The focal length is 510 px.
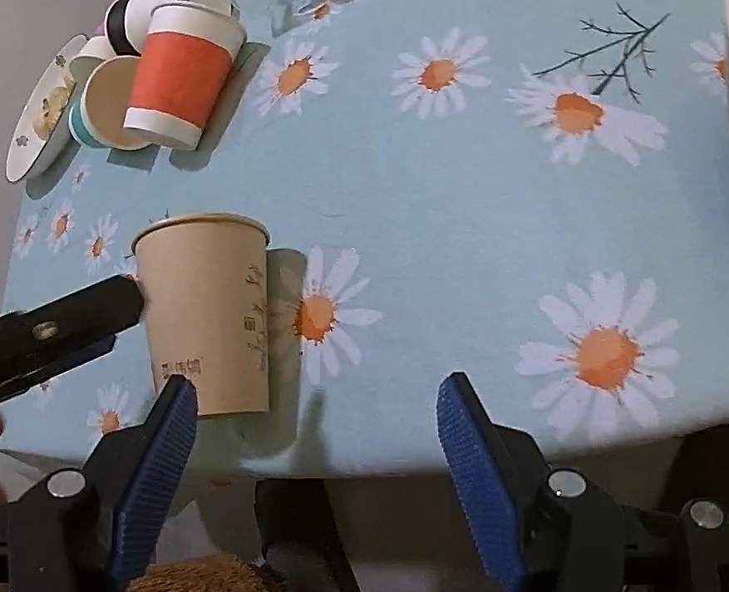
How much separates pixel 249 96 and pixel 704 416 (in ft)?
1.029

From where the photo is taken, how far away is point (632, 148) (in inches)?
6.91

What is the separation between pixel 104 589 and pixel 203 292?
16.1 cm

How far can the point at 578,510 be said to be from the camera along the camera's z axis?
72 mm

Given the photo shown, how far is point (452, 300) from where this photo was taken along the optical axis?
0.676ft

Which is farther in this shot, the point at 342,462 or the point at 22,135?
the point at 22,135

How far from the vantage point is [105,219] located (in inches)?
15.35

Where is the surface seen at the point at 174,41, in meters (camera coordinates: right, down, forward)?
(-0.121, -0.165, 0.286)

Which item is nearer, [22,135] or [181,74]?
[181,74]

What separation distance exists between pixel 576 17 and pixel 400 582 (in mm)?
651

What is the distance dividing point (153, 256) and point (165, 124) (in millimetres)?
128

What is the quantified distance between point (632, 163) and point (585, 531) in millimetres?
154

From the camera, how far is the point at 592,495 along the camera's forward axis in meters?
0.075

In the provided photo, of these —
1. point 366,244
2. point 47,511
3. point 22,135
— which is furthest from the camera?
point 22,135

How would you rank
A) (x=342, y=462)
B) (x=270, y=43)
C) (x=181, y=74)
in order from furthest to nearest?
(x=270, y=43) > (x=181, y=74) > (x=342, y=462)

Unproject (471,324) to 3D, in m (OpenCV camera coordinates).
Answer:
(0.042, 0.012, 0.199)

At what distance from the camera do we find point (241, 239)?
0.224 meters

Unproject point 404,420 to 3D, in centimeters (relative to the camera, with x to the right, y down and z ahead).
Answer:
(1.7, 5.1, 20.5)

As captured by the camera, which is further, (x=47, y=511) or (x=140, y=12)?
(x=140, y=12)

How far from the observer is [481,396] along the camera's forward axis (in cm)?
18.9

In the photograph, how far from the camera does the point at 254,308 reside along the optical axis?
22.8 cm

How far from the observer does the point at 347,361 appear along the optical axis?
22.7 centimetres

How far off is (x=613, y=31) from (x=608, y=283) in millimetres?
115
